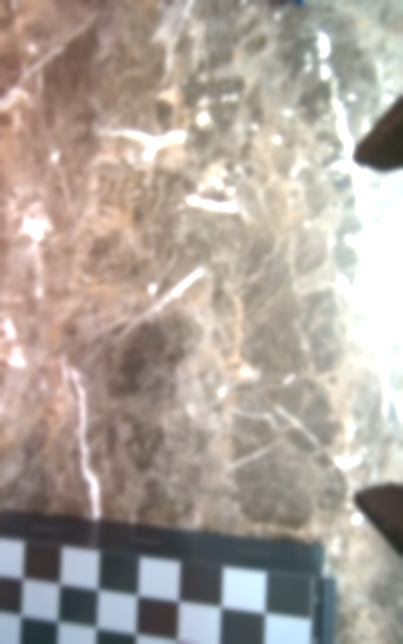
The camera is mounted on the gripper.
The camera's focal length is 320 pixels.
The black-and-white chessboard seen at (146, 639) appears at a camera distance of 0.219m.
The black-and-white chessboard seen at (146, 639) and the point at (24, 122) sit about 0.418m from each other.
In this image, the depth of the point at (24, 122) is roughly 0.285m.
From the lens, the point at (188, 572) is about 0.219m away.
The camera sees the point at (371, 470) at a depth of 0.246m.
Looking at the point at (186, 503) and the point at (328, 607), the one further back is the point at (186, 503).
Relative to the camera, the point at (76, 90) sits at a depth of 0.282m.
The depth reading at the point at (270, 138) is 0.265m.
